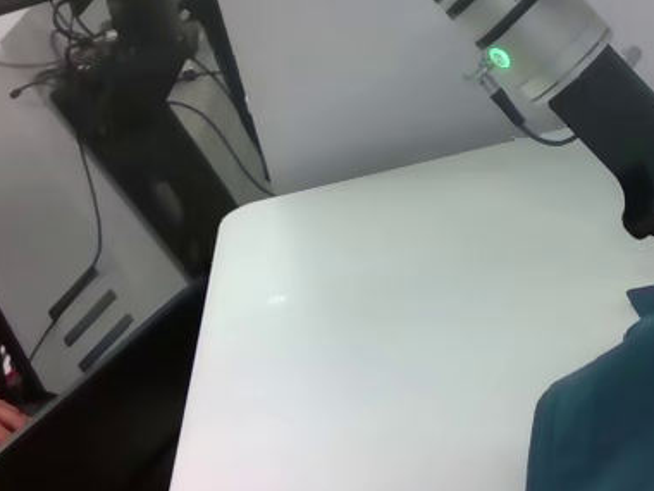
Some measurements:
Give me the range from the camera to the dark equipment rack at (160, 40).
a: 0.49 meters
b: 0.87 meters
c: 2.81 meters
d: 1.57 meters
d: 1.57 meters
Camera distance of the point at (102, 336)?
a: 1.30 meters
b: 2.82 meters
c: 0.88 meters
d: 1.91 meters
d: 1.91 meters
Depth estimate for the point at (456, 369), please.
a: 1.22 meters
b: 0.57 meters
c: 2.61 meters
b: 0.57 meters
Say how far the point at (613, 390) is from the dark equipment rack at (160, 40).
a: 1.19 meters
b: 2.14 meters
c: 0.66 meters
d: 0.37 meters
a: 1.19 meters
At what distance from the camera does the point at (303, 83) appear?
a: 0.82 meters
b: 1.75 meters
a: 0.82 meters
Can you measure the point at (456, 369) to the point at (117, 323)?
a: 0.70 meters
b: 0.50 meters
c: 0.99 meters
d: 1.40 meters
d: 1.40 meters
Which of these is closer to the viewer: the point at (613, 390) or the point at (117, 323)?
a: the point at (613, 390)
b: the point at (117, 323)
a: the point at (613, 390)
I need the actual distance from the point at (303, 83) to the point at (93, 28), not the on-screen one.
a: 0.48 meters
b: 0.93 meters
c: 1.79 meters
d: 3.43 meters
b: 0.93 meters
